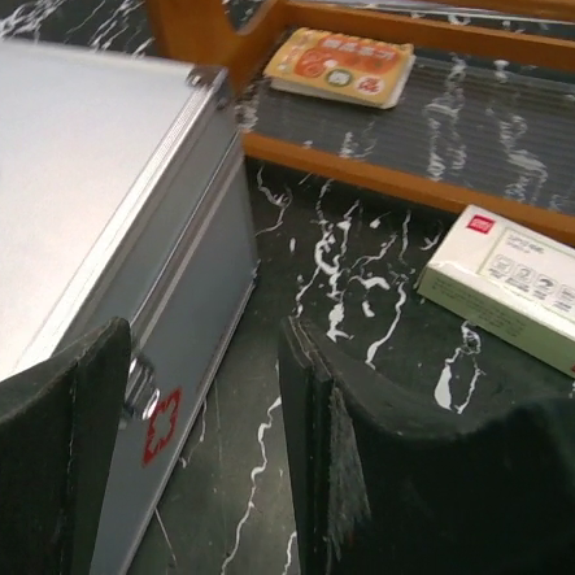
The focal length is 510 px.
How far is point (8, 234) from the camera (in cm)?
17.7
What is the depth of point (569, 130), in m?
0.374
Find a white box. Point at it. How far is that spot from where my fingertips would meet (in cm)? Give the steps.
Where the fingertips would meet: at (202, 326), depth ≈ 14.9 cm
White box: at (554, 301), depth ≈ 26.9 cm
Forward = object depth - fingertip depth = 26.9 - 14.9 = 12.0 cm
Right of the fingertips ≈ 18.0 cm
Down from the fingertips ≈ 0.1 cm
Distance = sqrt(forward^2 + right^2 + down^2) = sqrt(12.0^2 + 18.0^2 + 0.1^2) = 21.6 cm
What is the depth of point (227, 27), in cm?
39.0
